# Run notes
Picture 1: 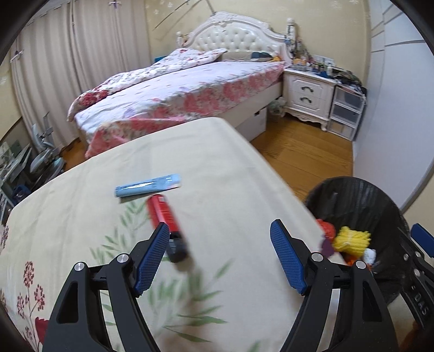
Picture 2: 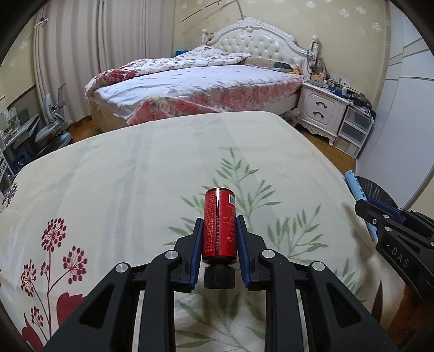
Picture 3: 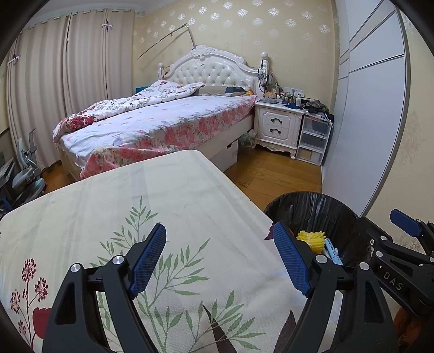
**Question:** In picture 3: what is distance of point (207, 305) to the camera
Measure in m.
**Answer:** 0.134

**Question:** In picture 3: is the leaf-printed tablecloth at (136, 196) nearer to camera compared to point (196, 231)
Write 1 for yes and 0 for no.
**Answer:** 0

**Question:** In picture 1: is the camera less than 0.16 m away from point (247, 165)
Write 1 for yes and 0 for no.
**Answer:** 0

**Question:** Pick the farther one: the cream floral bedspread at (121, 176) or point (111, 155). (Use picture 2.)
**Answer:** point (111, 155)

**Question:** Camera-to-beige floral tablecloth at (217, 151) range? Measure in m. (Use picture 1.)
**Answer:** 0.241

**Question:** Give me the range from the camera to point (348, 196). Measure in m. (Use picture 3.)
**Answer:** 0.599

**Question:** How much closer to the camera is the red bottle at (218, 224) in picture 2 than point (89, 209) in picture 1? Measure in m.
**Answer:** 0.082

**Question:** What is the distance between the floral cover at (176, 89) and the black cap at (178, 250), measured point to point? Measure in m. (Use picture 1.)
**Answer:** 0.696

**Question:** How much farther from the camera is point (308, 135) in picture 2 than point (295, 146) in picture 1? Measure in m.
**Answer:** 0.337

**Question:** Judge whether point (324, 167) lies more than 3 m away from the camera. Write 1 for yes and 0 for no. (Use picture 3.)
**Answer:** 0

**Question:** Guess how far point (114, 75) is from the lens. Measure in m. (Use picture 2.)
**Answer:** 0.809

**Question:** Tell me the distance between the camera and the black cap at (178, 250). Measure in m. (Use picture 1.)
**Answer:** 0.125

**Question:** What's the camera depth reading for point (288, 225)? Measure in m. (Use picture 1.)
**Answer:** 0.145

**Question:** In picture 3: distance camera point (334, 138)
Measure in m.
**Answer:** 1.282

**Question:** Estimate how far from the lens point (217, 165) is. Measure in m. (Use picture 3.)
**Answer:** 1.353

